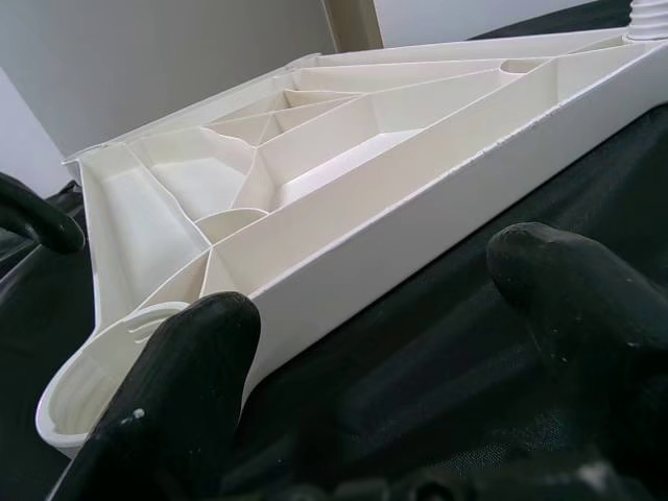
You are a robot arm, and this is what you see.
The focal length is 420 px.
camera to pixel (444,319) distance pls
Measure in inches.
about 5.7 inches
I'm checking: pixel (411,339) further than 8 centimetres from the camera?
yes
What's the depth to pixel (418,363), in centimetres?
about 13.4 centimetres
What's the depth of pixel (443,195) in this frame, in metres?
about 0.151 metres
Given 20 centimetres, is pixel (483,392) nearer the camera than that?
yes
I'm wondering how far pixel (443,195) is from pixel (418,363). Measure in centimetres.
about 5.9 centimetres
